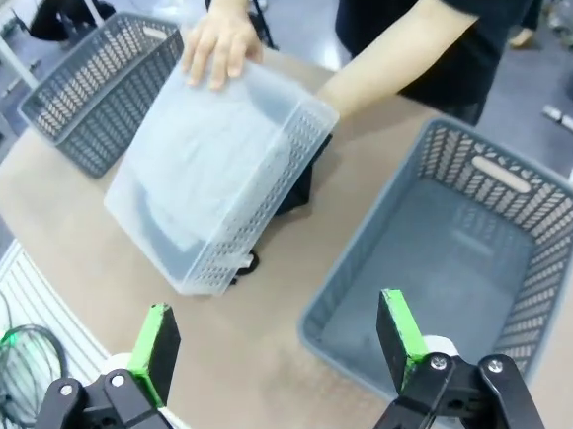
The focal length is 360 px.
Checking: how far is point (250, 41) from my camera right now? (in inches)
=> 16
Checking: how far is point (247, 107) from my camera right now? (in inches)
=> 15
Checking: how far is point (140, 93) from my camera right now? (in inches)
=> 22
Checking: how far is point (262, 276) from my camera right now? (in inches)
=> 18
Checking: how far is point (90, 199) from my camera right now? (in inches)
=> 22
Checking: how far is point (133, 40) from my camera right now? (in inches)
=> 27
